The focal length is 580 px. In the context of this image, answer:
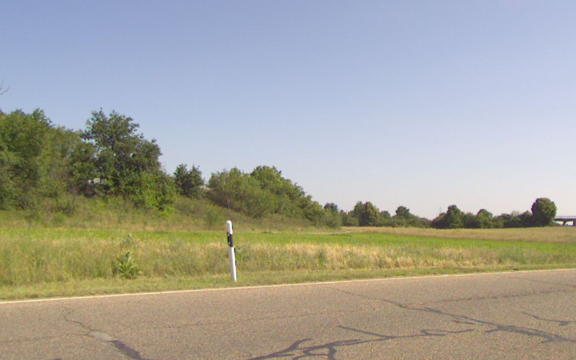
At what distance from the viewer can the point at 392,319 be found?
25.5 feet

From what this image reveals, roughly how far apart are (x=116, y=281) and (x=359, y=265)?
6.23m

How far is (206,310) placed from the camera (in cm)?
828

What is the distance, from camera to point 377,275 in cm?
1242

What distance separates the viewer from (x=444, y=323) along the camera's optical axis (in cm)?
747

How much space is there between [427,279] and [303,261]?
3.51 meters

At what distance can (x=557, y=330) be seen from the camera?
7101 mm

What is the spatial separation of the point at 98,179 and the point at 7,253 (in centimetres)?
4548

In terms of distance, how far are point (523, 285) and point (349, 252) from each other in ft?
17.4

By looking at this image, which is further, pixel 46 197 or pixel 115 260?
pixel 46 197

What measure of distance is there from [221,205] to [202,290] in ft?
179

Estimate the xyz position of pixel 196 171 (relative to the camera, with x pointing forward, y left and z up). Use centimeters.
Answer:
(6870, 1088, 94)

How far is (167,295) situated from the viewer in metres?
9.40

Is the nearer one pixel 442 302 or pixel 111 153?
pixel 442 302

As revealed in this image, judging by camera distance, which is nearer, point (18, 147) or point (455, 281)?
point (455, 281)

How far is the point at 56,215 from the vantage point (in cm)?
3972

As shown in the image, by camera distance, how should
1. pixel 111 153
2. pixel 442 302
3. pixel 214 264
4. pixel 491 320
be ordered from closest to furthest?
pixel 491 320
pixel 442 302
pixel 214 264
pixel 111 153

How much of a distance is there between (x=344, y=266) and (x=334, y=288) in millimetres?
3631

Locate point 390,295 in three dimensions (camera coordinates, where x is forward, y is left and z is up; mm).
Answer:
(9781, -1726, -1877)

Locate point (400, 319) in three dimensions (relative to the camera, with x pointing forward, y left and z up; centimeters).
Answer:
(771, -150, -180)

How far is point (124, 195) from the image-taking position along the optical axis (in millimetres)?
51394

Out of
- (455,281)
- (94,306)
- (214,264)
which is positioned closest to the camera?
(94,306)

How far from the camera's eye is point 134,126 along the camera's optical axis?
55317mm
